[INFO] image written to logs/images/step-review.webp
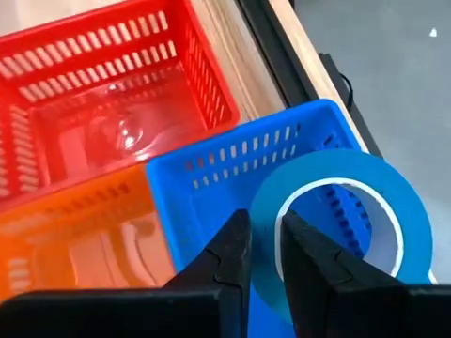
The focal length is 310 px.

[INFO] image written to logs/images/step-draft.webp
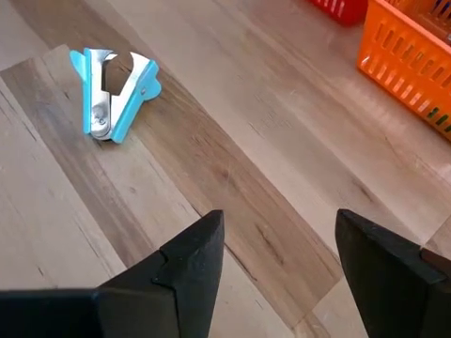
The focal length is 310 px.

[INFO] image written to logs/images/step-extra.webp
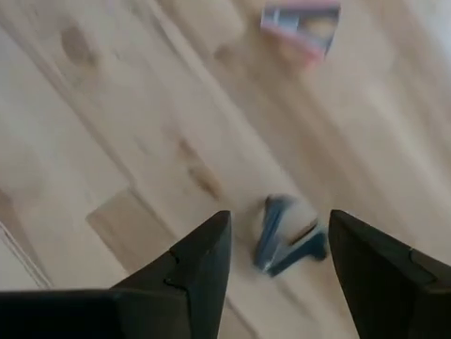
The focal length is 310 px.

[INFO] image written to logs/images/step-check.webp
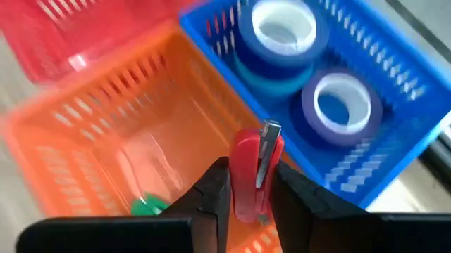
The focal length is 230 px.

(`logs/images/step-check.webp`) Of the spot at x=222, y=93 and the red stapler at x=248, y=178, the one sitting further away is the spot at x=222, y=93.
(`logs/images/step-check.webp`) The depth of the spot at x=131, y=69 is fourteen centimetres.
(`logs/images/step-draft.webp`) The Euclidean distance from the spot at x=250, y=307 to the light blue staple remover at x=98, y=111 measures fourteen centimetres.
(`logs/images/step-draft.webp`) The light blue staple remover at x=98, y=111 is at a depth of eighteen centimetres.
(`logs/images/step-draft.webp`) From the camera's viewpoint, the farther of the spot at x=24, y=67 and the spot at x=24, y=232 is the spot at x=24, y=67.
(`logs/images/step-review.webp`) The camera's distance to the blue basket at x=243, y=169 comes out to twenty-one centimetres.
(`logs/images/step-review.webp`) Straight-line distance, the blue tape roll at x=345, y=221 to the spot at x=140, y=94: eighteen centimetres.
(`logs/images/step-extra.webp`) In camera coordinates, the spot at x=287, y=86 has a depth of twenty-three centimetres.
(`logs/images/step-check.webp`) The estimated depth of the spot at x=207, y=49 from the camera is thirteen centimetres.
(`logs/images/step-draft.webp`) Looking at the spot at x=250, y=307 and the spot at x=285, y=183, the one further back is the spot at x=285, y=183.
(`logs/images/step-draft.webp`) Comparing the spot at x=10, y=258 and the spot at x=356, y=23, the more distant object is the spot at x=356, y=23.
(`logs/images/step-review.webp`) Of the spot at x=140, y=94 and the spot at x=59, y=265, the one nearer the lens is the spot at x=59, y=265.
